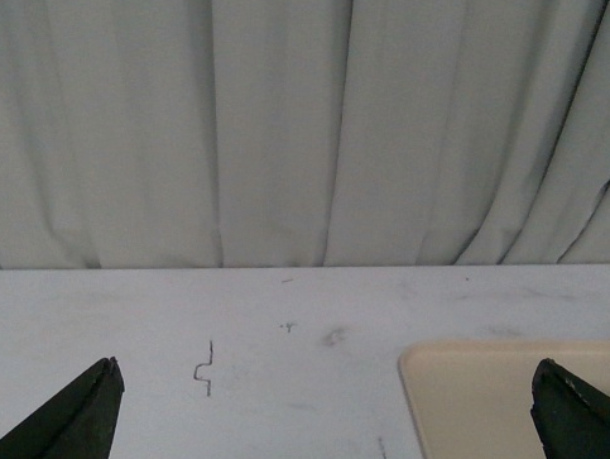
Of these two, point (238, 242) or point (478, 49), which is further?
point (238, 242)

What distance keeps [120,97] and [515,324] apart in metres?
0.460

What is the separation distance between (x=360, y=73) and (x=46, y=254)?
405mm

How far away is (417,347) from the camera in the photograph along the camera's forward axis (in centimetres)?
48.7

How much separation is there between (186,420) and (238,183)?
0.244 meters

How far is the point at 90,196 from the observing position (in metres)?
0.529

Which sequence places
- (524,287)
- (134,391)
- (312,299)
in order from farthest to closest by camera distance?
1. (524,287)
2. (312,299)
3. (134,391)

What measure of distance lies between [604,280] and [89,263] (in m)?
0.618

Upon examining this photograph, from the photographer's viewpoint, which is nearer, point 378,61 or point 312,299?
point 378,61

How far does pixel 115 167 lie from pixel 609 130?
1.646ft

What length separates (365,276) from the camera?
0.607m

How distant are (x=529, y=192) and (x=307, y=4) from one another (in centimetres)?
31.6

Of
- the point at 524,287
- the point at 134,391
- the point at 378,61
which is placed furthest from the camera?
the point at 524,287

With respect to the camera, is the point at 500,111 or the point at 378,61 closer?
the point at 378,61

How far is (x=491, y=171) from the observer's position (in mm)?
558

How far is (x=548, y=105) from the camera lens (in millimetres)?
512

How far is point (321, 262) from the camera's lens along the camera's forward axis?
0.608 m

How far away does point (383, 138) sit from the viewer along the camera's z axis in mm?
513

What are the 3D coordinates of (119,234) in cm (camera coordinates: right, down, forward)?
(-21.1, 0.6, 56.0)

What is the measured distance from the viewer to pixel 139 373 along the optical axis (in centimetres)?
44.7

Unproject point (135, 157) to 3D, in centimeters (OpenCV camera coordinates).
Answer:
(-17.3, -7.3, 50.9)

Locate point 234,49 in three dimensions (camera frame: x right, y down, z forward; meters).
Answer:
(-0.064, -0.161, 0.459)

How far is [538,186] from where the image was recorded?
57.2cm
